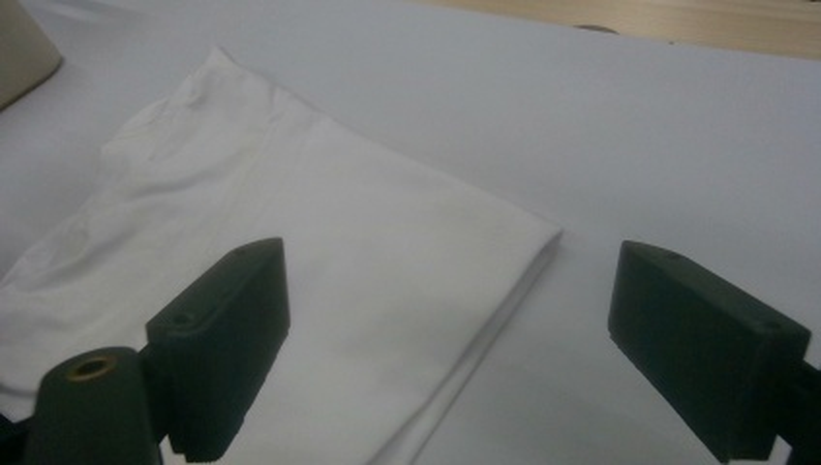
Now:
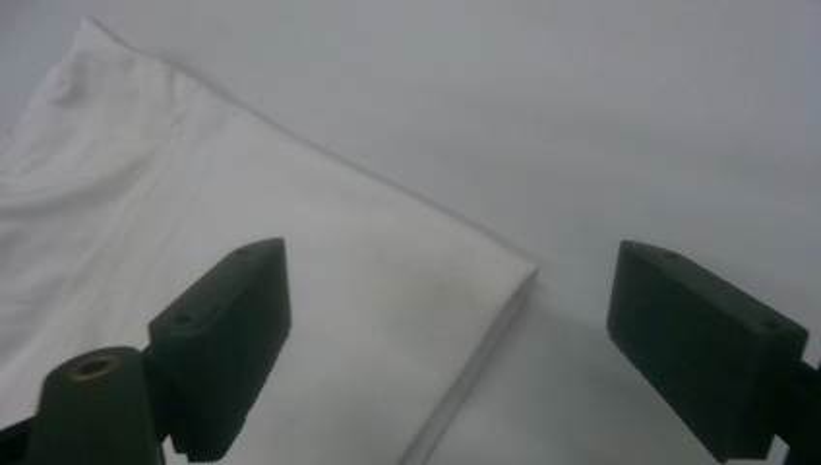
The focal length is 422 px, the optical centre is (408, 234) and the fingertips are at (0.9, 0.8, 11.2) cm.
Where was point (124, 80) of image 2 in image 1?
[237, 90]
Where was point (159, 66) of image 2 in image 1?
[263, 81]
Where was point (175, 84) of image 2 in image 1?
[274, 94]
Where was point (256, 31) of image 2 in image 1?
[336, 59]
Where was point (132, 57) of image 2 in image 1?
[244, 74]
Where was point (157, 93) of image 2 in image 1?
[260, 100]
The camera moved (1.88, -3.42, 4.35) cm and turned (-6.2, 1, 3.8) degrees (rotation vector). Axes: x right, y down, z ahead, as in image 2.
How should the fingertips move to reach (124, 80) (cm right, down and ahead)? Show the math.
Same point in image 1: (237, 90)
Lens distortion: small
Without the rotation = (237, 90) rotated by (6.2, -1, -3.8) degrees = (210, 48)
Disparity in x = 210 - 124 = 86 px
Pixels from centre = 210 - 408 = -198 px
Depth = (focal length × move right - pixels from centre × move ahead) / disparity = (422 × 1.88 - (-198) × 4.35) / 86 = (793.36 - (-861.3)) / 86 = 1654.66 / 86 = 19.2 cm
Right of the camera ≈ -13.1 cm
Down from the camera ≈ -7.1 cm
From the fingertips = (right, down, depth) - fingertips = (-13.1, -7.1, 19.2) - (0.9, 0.8, 11.2) = (-14.0, -7.9, 8.0) cm
Between the fingers? no
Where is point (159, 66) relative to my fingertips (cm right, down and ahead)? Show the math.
Same point in image 1: (263, 81)
Lens distortion: small
Without the rotation = (263, 81) rotated by (6.2, -1, -3.8) degrees = (236, 37)
Disparity in x = 236 - 159 = 77 px
Pixels from centre = 236 - 408 = -172 px
Depth = (focal length × move right - pixels from centre × move ahead) / disparity = (422 × 1.88 - (-172) × 4.35) / 77 = (793.36 - (-748.2)) / 77 = 1541.56 / 77 = 20.0 cm
Right of the camera ≈ -12.0 cm
Down from the camera ≈ -8.0 cm
From the fingertips = (right, down, depth) - fingertips = (-12.0, -8.0, 20.0) - (0.9, 0.8, 11.2) = (-12.9, -8.8, 8.8) cm
Between the fingers? no
